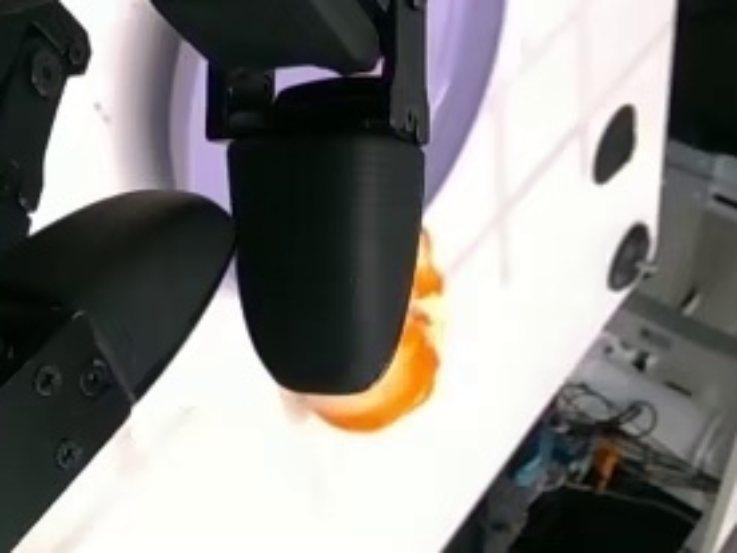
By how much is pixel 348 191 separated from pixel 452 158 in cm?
37.0

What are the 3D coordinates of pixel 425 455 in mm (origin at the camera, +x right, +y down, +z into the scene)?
(34, 110, 676)

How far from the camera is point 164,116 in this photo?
1.170ft

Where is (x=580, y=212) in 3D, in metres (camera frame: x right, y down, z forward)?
(0.142, -0.044, 0.728)

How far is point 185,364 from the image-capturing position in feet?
1.41

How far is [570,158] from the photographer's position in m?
0.67

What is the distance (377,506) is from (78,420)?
0.56 metres

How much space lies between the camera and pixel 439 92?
488 mm

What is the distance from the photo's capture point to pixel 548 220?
2.243 ft

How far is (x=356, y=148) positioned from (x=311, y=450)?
1.413 ft

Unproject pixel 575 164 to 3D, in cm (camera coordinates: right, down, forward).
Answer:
(13.0, -7.2, 68.4)

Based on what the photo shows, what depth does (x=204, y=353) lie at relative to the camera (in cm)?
44.0

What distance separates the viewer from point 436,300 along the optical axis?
1.976ft

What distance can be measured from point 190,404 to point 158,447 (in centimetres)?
2.2

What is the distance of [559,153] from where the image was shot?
657mm

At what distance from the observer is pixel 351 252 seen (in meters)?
0.14

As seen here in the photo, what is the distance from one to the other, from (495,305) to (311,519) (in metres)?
0.18
